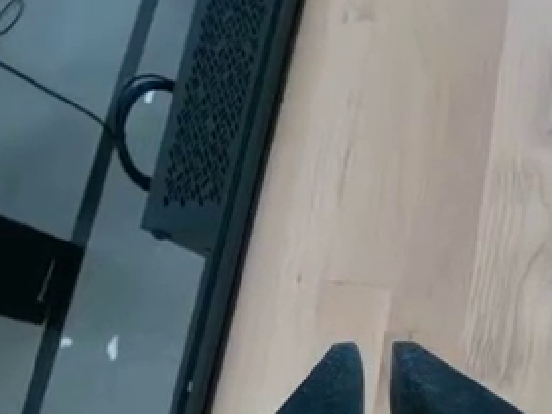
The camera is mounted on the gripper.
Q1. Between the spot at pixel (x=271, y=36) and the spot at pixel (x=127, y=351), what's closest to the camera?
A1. the spot at pixel (x=271, y=36)

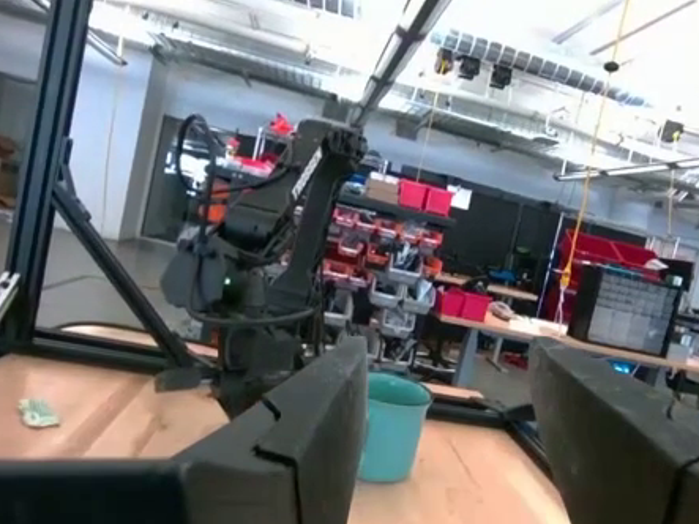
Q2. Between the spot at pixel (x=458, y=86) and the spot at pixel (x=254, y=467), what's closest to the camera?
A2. the spot at pixel (x=254, y=467)

